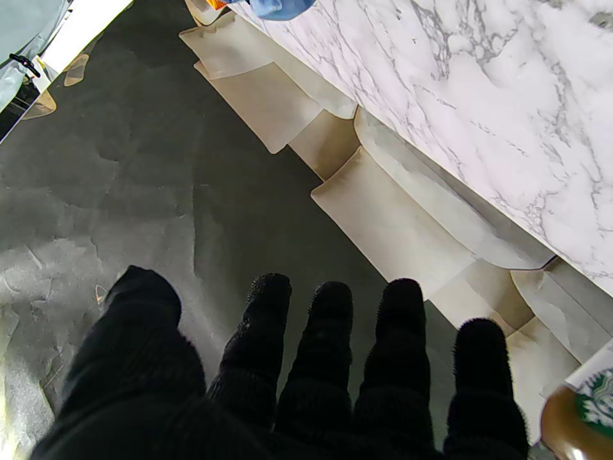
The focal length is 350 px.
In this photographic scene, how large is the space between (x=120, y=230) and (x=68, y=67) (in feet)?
1.774

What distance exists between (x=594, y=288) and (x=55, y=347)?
107.2 cm

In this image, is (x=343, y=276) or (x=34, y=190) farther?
(x=34, y=190)

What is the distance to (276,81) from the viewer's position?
32.10 inches

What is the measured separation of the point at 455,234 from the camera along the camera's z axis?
2.026ft

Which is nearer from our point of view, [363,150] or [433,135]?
[433,135]

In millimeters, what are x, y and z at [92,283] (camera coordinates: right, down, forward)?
(-496, 125, 791)

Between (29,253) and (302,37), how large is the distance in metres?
0.868

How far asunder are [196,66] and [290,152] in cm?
34.1

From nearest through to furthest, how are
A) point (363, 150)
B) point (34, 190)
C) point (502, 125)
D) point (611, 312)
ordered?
point (502, 125), point (611, 312), point (363, 150), point (34, 190)

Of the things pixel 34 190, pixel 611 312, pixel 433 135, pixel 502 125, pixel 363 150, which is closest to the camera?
pixel 502 125

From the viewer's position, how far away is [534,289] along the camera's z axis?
56.2cm

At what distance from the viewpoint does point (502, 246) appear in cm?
57.7

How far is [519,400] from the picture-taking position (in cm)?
54.1

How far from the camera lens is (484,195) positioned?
399 mm

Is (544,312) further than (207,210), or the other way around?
(207,210)

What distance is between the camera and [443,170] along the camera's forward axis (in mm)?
628

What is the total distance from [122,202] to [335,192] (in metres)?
0.498

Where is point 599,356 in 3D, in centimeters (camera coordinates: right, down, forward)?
(10.6, 4.5, 12.4)

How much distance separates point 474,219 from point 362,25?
0.399 m

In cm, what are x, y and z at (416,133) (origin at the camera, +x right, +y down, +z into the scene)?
(13.0, -11.4, 42.1)

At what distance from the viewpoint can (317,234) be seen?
0.700m

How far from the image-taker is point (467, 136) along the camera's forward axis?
1.080ft
